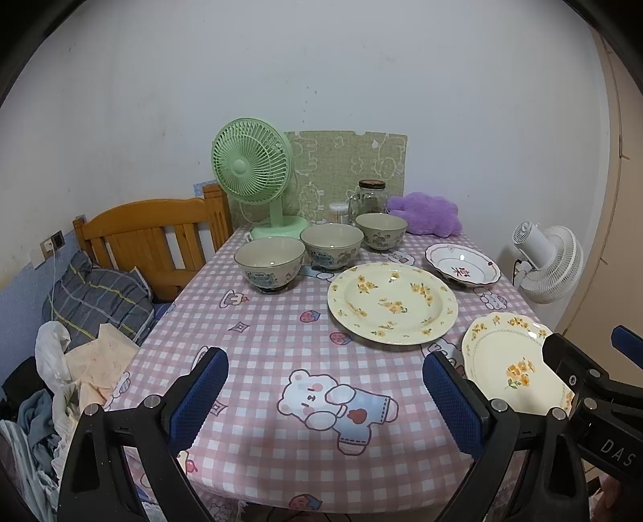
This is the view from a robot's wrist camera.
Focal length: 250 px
(1) depth check: the spot at (x=379, y=82) vs the spot at (x=196, y=348), which is farther
1. the spot at (x=196, y=348)
2. the spot at (x=379, y=82)
Solution: 2. the spot at (x=379, y=82)
(2) quick q: the spot at (x=368, y=442) under 16 centimeters from the cam?
1. No
2. Yes
Solution: 1. No
(3) What distance is the spot at (x=212, y=302) from the camera at?
1. 41.1 centimeters
2. 28.1 centimeters
Solution: 1. 41.1 centimeters
(4) Tell me how far into the scene the spot at (x=282, y=158) sits, measured from the camera.
1. 47.0 centimeters
2. 27.2 centimeters
Solution: 1. 47.0 centimeters
(5) What's the depth of the spot at (x=340, y=406) in this frame?
1. 16.2 centimeters
2. 24.9 centimeters
Solution: 2. 24.9 centimeters
(6) Find the distance between the spot at (x=212, y=302) and the spot at (x=196, y=348).
1. 11.0 centimeters
2. 2.9 centimeters
3. 5.6 centimeters
Solution: 1. 11.0 centimeters
